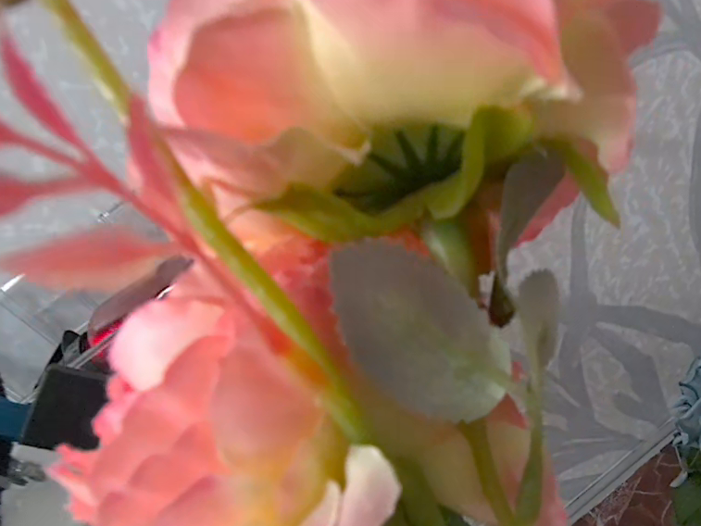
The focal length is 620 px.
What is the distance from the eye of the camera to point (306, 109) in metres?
0.088

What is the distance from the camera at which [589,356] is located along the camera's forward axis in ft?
1.800

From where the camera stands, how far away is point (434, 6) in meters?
0.077

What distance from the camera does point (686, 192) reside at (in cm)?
51.5

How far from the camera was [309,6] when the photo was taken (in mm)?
82

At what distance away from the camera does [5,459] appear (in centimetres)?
24.6
